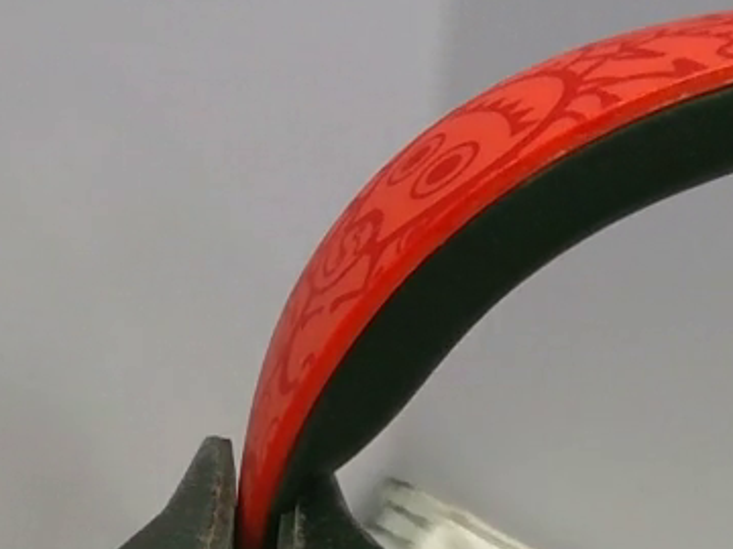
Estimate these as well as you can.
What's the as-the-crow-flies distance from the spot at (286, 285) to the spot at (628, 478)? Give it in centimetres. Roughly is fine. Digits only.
32

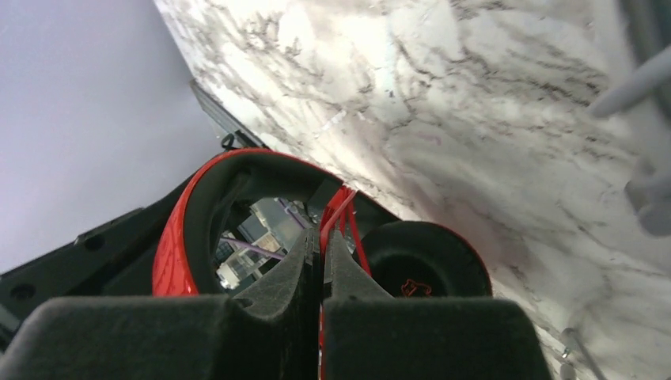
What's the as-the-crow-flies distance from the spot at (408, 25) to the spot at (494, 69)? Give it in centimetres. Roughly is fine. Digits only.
5

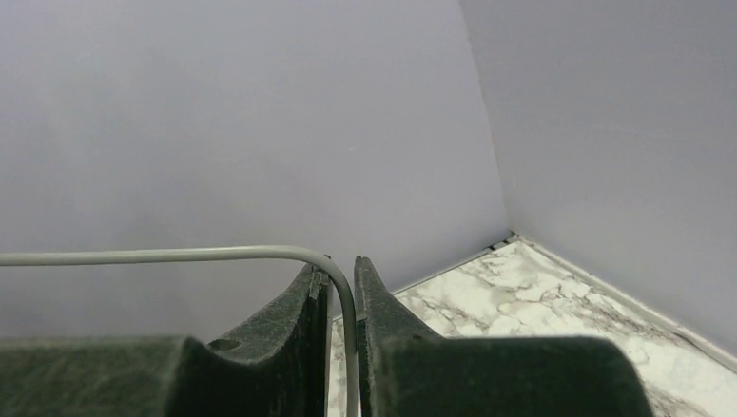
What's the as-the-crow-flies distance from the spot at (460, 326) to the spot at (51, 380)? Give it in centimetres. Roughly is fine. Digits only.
62

